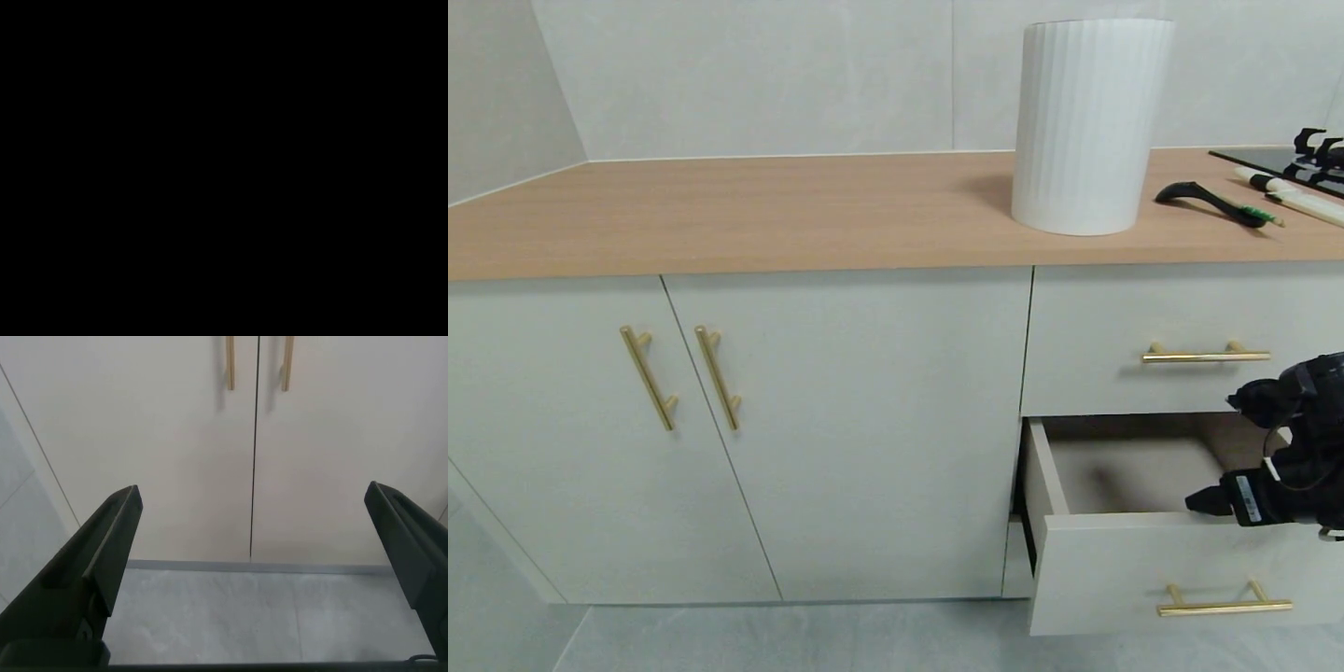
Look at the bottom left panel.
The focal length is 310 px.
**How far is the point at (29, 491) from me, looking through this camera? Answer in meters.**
0.603 meters

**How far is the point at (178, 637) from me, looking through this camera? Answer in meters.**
0.745 meters

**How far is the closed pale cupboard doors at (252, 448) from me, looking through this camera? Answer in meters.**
0.553 meters

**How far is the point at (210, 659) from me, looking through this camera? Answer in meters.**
0.704 meters

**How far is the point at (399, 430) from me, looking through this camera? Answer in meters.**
0.509 meters

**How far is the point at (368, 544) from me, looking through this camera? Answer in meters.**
0.703 meters

